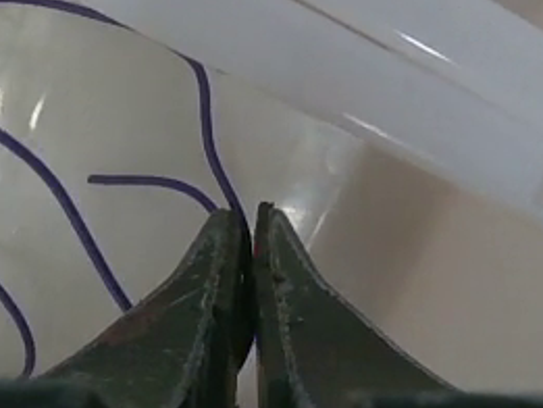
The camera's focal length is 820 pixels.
The spot at column 34, row 159 is at a depth of 16 centimeters.
The spot at column 225, row 338 is at a depth of 9 centimeters.
The spot at column 225, row 338 lies at a distance from the spot at column 209, row 155 of about 8 centimeters.
